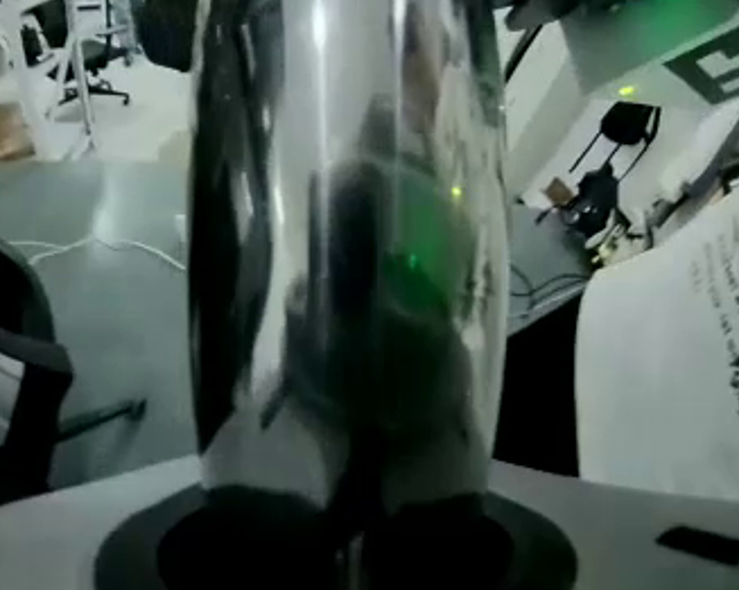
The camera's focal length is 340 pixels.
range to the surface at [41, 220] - 94.6cm
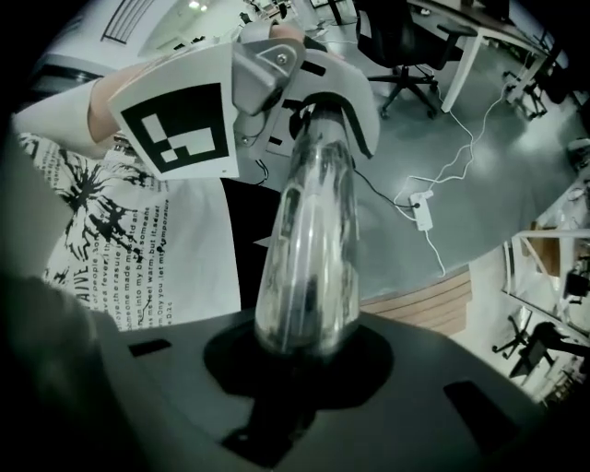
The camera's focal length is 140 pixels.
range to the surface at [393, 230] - 77.8cm
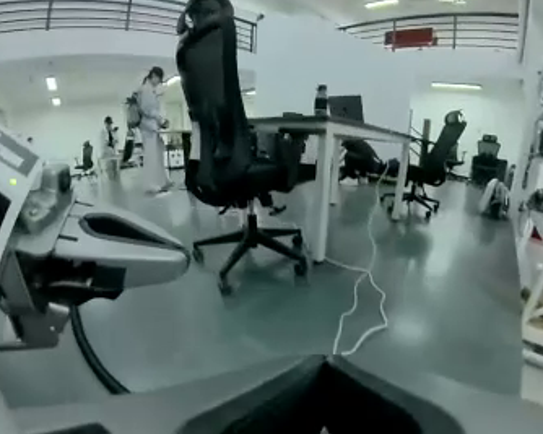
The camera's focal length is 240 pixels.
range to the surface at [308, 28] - 445.7cm
